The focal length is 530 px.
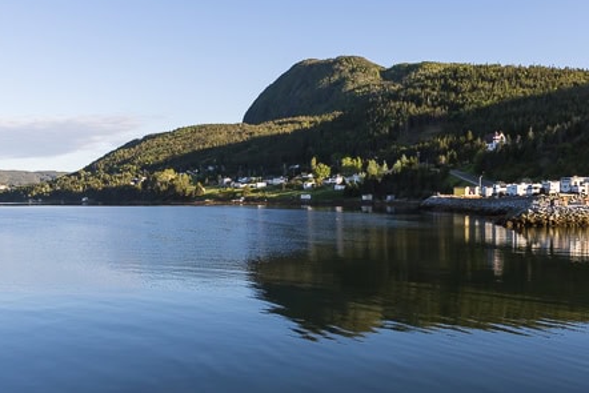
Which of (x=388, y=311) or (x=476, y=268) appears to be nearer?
(x=388, y=311)

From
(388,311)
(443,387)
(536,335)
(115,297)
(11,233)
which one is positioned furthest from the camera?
(11,233)

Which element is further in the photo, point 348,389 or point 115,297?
point 115,297

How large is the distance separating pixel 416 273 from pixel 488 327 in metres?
14.8

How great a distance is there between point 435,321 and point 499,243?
119 ft

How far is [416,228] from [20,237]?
2072 inches

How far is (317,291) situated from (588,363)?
1596 centimetres

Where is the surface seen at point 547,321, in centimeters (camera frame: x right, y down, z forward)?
(1093, 543, 2166)

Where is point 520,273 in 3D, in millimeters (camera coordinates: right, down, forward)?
(15353, 5278, 34395)

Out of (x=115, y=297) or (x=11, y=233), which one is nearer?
(x=115, y=297)

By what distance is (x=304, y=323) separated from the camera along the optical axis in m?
22.4

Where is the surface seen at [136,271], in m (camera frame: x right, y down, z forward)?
(-11.31, 5.49, 38.38)

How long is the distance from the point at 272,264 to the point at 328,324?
63.5 ft

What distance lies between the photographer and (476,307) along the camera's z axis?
24857 mm

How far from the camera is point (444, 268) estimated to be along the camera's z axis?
37.9 m

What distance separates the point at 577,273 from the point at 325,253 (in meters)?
21.4

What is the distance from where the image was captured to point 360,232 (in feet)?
233

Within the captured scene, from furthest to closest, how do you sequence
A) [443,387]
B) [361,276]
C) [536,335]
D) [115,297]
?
[361,276], [115,297], [536,335], [443,387]

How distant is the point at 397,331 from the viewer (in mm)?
20730

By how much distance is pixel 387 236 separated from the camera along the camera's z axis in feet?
212

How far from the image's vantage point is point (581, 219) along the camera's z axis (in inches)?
2931

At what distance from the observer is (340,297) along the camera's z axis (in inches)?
1096

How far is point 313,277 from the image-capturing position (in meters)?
34.5
